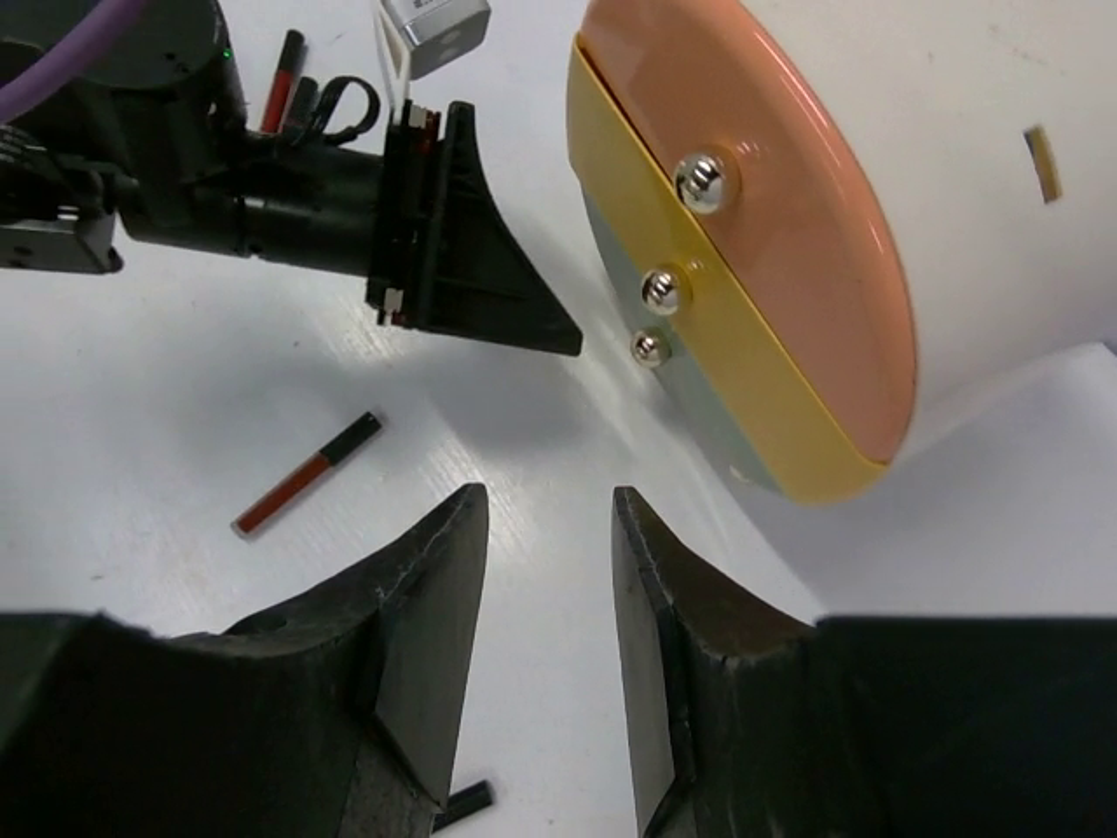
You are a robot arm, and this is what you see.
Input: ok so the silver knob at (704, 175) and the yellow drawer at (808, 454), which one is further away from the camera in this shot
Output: yellow drawer
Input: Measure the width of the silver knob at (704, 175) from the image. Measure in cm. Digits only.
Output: 2.2
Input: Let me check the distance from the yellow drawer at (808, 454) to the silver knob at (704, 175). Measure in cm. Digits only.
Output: 11.5
